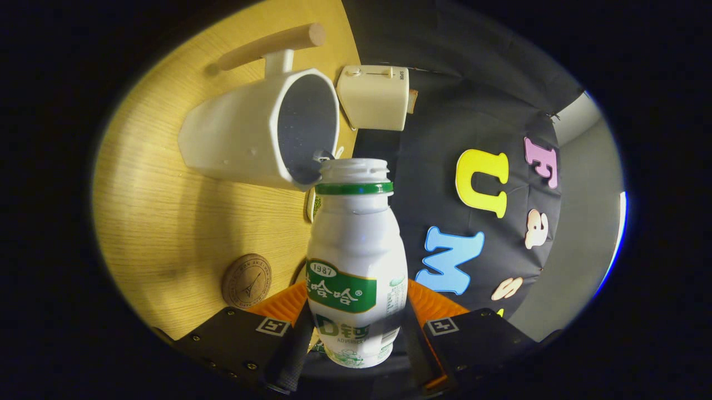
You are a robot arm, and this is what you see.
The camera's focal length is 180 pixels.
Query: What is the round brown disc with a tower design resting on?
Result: The wooden surface
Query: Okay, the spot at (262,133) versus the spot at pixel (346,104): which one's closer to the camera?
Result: the spot at (262,133)
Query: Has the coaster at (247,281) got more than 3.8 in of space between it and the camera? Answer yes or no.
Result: yes
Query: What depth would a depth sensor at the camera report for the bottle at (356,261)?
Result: 3.1 in
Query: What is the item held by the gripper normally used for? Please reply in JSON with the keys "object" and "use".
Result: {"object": "bottle", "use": "holding a drink"}
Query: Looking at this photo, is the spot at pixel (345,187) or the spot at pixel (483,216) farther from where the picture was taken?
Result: the spot at pixel (483,216)
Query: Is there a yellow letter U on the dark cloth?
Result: Yes, there is.
